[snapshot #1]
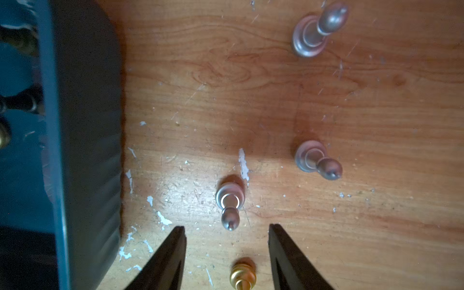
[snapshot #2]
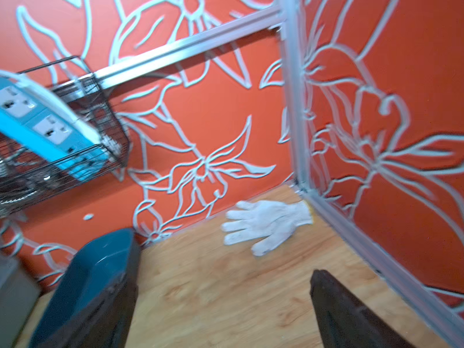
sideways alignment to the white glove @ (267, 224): 10.3 centimeters right
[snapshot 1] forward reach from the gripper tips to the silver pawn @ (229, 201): 3.5 centimeters
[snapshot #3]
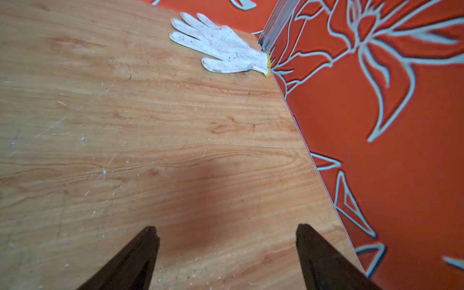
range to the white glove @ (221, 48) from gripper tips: 34.5 centimeters
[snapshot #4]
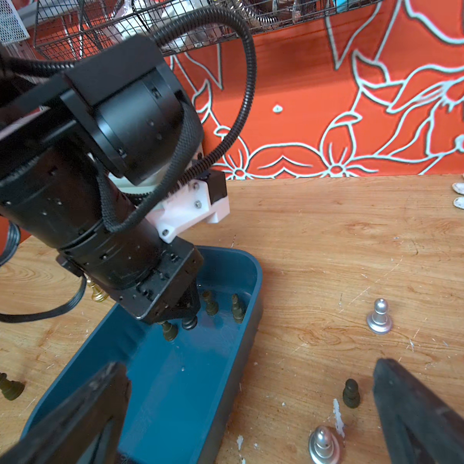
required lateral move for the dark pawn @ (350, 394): right
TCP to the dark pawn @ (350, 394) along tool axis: 8.2 centimeters
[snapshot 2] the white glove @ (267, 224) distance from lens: 46.4 centimeters
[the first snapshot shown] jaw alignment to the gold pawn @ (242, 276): 1.4 centimeters right, 9.0 centimeters down
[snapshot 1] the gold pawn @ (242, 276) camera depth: 15.6 centimeters
